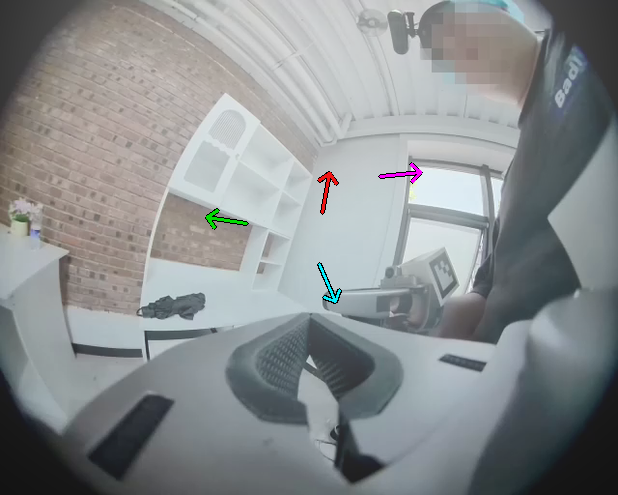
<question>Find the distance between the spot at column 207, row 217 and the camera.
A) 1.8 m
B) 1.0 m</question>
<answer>B</answer>
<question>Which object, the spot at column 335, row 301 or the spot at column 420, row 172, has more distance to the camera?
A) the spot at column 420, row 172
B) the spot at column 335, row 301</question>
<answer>A</answer>
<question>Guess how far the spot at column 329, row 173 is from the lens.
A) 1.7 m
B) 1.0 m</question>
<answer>A</answer>
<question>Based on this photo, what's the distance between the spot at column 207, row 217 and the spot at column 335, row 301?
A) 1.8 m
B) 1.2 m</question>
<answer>B</answer>
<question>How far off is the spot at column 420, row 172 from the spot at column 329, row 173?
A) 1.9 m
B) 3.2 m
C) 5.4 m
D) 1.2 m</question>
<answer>D</answer>
